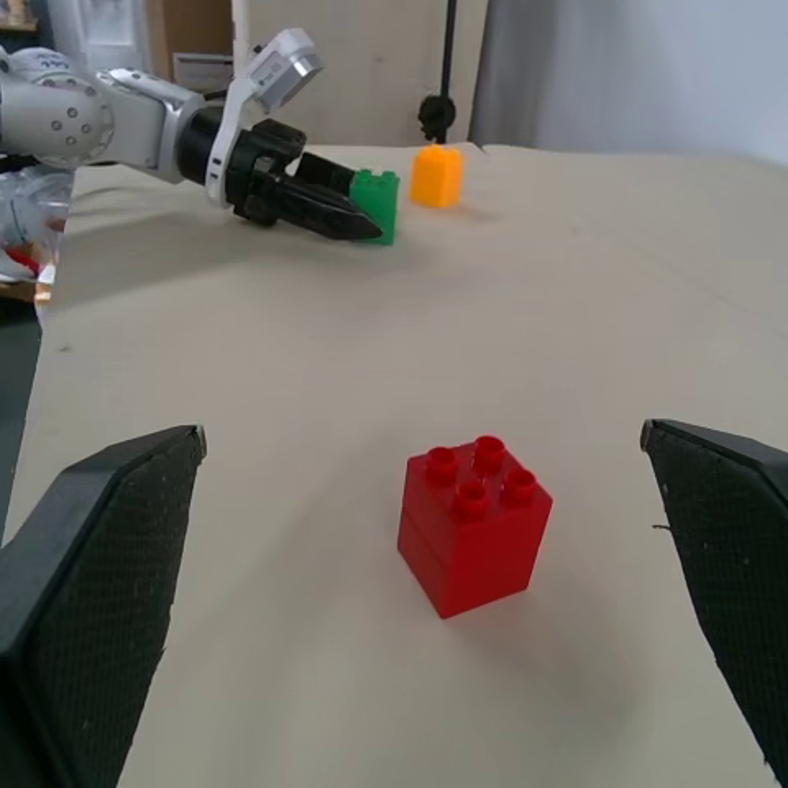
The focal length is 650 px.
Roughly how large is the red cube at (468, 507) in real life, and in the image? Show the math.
Physical size: about 4.9 cm
Edges: (446, 447), (502, 597)
Apparent size = sqrt((502 - 446)^2 + (597 - 447)^2) = 160 px
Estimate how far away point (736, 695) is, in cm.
7.7
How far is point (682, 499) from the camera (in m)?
0.093
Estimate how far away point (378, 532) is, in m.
0.220
